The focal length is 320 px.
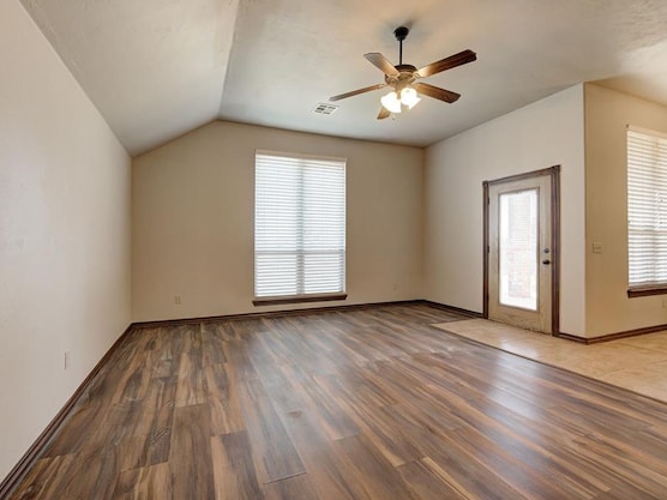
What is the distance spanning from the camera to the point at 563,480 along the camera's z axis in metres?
1.63

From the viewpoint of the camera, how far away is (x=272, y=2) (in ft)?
7.89

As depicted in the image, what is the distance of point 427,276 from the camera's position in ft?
20.6

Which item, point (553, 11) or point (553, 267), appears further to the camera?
point (553, 267)

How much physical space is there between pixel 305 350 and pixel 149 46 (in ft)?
9.91

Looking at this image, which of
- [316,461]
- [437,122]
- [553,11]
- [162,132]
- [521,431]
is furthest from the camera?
[437,122]

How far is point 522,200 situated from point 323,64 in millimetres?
3249

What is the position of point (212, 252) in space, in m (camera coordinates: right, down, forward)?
(-1.82, 0.04, 4.72)

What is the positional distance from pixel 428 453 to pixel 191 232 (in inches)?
160

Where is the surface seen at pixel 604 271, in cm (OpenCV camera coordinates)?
(320, 26, 403)

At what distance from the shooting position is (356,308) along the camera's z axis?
568 centimetres

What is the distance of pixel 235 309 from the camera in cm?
486

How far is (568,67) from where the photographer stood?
11.5 ft

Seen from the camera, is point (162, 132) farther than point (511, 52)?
Yes

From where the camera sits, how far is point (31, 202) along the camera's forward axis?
5.39ft

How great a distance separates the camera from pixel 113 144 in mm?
3354

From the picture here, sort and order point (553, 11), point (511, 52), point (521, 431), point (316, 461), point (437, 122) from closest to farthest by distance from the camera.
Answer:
point (316, 461)
point (521, 431)
point (553, 11)
point (511, 52)
point (437, 122)

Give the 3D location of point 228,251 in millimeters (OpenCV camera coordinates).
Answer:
(-1610, 19, 4808)

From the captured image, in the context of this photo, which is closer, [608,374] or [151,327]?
[608,374]

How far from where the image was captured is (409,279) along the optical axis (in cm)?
628

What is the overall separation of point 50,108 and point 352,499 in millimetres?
2717

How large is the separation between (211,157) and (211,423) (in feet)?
12.5

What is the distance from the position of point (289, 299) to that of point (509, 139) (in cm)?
401
